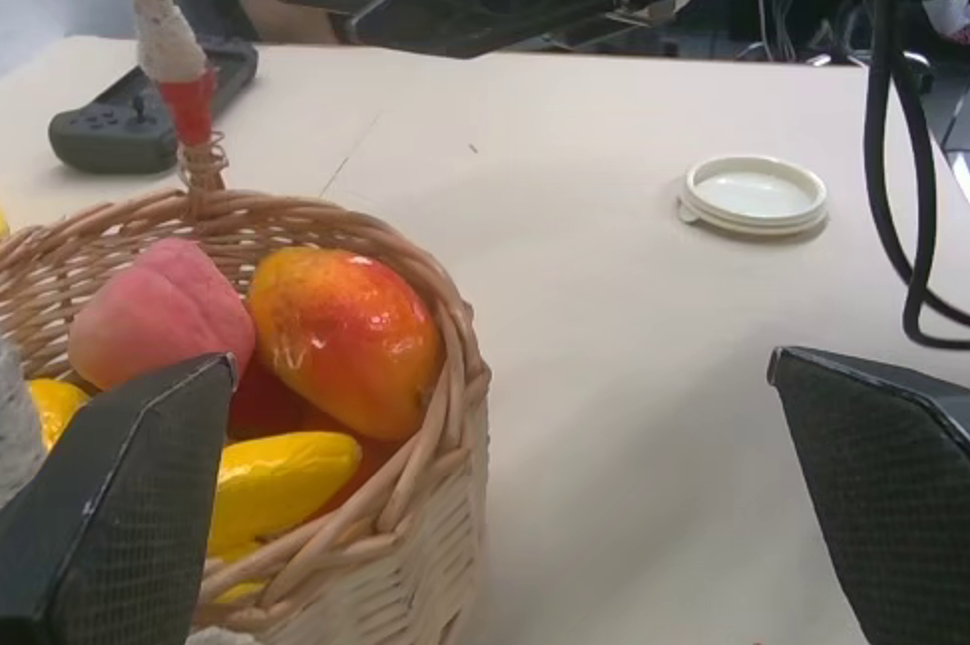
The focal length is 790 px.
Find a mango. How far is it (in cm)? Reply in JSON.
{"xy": [345, 337], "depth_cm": 26.3}
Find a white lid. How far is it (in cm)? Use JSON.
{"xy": [751, 194], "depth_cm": 51.2}
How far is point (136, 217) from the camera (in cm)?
32.9
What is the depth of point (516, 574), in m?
0.290
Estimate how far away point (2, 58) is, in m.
0.749
